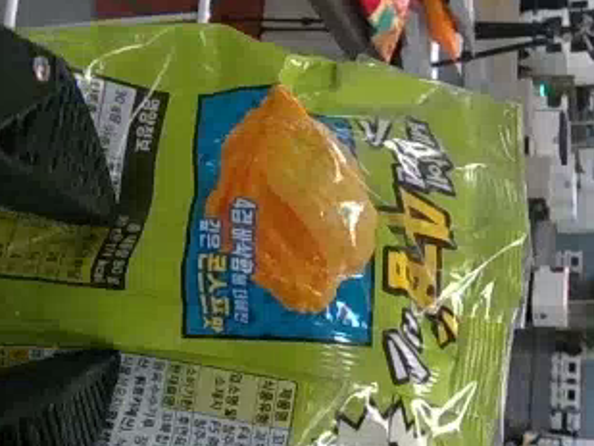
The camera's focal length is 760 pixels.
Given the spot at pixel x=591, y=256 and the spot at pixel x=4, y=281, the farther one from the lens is the spot at pixel x=591, y=256.
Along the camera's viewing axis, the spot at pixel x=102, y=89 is 0.19 metres out.
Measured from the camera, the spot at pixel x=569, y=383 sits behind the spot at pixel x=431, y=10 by 5.94 metres.
